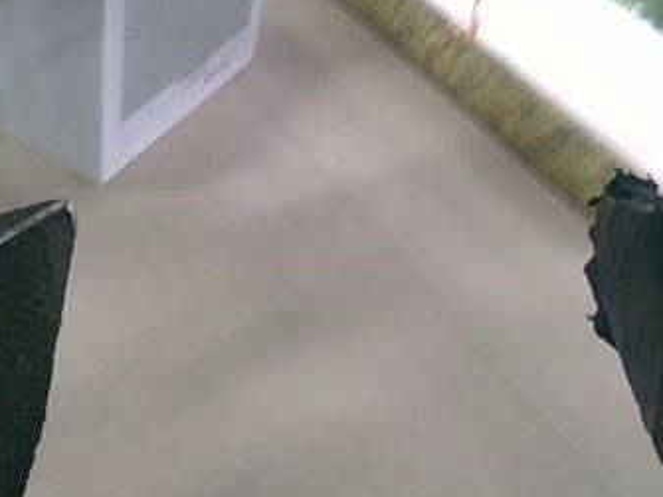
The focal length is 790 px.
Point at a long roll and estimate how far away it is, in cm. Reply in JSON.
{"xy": [466, 70], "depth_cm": 50.1}
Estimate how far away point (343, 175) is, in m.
0.441
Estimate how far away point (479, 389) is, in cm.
34.1
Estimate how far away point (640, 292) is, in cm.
8.9
